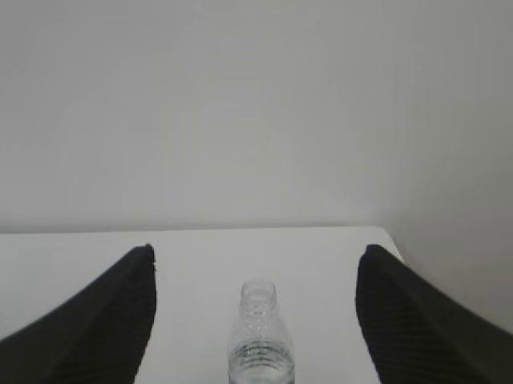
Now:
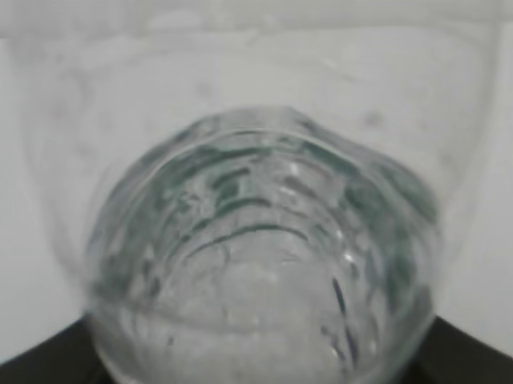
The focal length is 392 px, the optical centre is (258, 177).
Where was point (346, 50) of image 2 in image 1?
[263, 243]
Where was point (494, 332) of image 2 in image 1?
out of view
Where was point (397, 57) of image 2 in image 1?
[289, 248]
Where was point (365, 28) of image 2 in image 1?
[273, 228]
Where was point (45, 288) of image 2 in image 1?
out of view
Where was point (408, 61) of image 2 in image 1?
[295, 251]
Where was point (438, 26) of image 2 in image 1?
[312, 227]
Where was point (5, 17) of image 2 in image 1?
[48, 216]
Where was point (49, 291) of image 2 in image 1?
out of view
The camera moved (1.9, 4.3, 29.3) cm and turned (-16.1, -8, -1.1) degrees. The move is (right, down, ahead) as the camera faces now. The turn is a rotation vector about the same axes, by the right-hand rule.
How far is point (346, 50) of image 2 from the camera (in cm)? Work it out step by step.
In image 1: (263, 243)
Lens distortion: small
With the camera's turn undone = (263, 243) rotated by (16.1, 8, 1.1) degrees = (318, 133)
Shift in y = 133 − 50 = 83 px
Pixels from centre = 133 − 177 = -44 px
Depth = (focal length × move down − pixels from centre × move ahead) ÷ shift = (392 × 4.3 − (-44) × 29.3) ÷ 83 = (1685.6 − (-1289.2)) ÷ 83 = 2974.8 ÷ 83 = 35.8 cm
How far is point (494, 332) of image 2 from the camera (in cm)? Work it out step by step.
In image 1: out of view, so can't triangulate
Depth ≈ 16.7 cm
